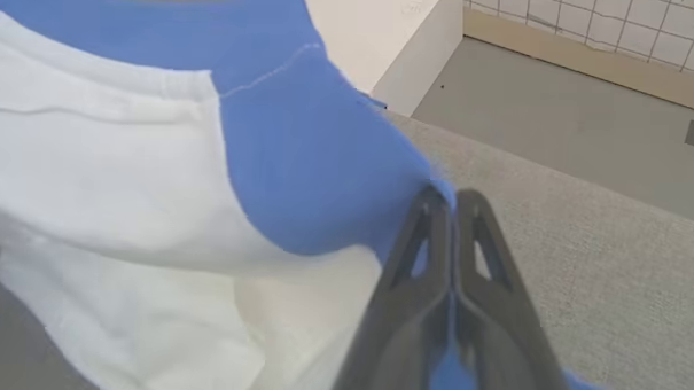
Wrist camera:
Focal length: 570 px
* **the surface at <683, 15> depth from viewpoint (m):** 0.651
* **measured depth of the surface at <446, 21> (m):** 0.822
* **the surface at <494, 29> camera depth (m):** 0.858
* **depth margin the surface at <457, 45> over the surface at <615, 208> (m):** 0.543
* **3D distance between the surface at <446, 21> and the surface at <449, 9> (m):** 0.017
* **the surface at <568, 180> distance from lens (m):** 0.379
